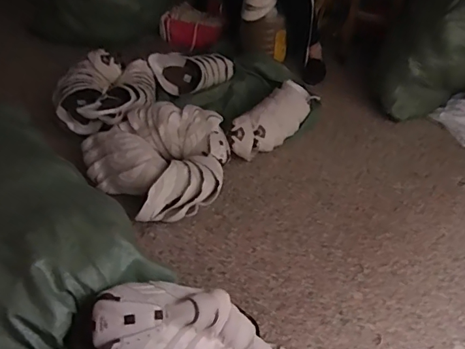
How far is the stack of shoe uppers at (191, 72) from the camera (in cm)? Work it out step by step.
Opposite edges: (149, 65), (234, 65)
Real span ≈ 31.6 cm
Apparent span = 234 - 149 = 85 px
Focal length ≈ 460 px
Depth = focal length · real span / apparent span = 460 · 31.6 / 85 = 171.0 cm
